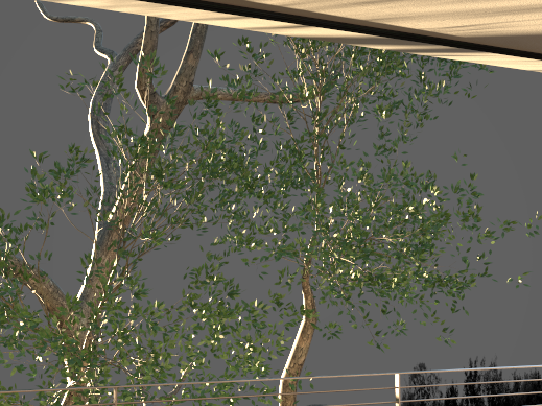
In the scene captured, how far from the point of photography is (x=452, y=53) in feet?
16.8

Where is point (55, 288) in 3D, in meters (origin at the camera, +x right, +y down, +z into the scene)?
(-2.83, 1.14, 12.67)

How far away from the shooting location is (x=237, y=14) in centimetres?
420

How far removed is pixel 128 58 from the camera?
1546cm

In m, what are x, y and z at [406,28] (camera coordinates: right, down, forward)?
(0.64, -0.82, 4.30)

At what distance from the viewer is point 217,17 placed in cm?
455

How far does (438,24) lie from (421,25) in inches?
3.8

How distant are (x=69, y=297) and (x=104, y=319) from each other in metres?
1.52

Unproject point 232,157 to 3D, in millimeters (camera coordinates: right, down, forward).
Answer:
(-334, -406, 8342)

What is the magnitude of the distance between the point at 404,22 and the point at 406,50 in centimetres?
108

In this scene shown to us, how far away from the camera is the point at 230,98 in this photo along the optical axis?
1305cm

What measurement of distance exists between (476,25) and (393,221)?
3.97 metres

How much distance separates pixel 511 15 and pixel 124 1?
175 cm

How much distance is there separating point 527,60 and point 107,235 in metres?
8.92

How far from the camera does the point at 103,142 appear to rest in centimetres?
1453

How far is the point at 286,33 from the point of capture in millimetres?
4970

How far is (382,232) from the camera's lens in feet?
27.0

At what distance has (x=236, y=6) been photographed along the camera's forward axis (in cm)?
411
